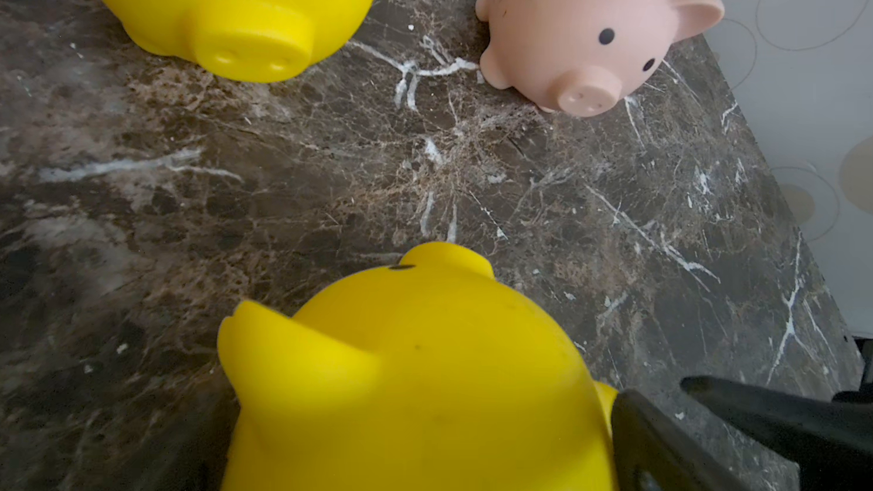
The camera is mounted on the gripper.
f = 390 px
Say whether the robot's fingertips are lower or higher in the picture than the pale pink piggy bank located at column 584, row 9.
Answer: lower
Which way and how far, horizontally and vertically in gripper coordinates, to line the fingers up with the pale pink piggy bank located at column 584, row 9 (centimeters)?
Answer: 8.4 centimeters right, then 7.5 centimeters up
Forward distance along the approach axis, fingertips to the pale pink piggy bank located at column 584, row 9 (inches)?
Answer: about 6.0 inches
